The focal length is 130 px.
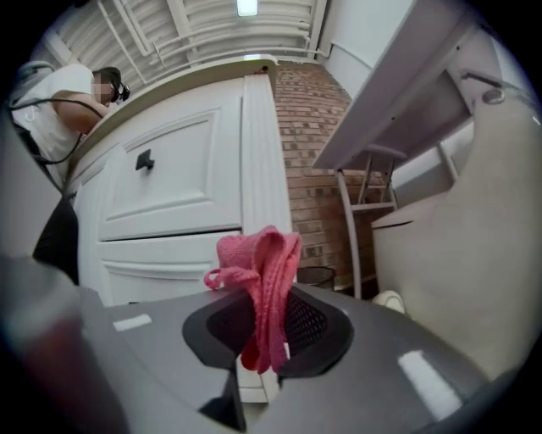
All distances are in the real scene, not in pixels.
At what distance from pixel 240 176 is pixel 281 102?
106.5 cm

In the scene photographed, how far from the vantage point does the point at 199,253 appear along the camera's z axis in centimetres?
12.4

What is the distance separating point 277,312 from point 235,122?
22.9 cm

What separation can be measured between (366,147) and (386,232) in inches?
13.25

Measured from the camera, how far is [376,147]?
1.306ft

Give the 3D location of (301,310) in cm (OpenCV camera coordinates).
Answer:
(1.9, 5.9, 6.9)

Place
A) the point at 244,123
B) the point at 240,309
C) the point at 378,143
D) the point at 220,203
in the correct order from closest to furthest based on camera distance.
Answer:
the point at 240,309 < the point at 220,203 < the point at 244,123 < the point at 378,143

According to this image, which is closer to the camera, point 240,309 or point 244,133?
point 240,309

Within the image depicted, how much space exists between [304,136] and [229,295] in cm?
90.2

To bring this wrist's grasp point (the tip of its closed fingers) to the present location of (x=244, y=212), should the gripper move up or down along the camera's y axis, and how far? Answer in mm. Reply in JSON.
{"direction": "up", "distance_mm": 58}

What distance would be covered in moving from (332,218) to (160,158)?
27.89 inches

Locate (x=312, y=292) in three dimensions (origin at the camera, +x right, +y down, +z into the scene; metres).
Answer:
(0.026, 0.050, 0.074)

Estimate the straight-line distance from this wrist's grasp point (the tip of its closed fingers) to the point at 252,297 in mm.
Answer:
28

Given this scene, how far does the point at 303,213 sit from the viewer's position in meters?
0.647

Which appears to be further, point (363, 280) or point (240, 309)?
point (363, 280)

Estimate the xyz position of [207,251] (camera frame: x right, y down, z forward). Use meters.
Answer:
(-0.069, 0.037, 0.125)

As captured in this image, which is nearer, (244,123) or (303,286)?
(303,286)

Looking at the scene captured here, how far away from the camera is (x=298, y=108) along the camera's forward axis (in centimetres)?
78.8

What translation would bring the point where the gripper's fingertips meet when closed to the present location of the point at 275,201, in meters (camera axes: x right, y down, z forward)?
(0.011, -0.069, 0.029)

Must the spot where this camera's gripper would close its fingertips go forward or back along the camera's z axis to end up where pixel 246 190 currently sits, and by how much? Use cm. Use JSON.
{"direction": "forward", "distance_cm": 3.1}

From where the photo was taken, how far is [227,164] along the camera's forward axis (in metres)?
0.144

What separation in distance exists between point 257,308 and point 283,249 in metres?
0.047

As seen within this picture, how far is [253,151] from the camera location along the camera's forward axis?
0.147 metres

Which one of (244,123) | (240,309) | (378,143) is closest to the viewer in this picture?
(240,309)

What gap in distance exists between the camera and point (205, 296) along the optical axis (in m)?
0.063

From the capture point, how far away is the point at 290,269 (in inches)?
3.56

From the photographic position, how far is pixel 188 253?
0.123m
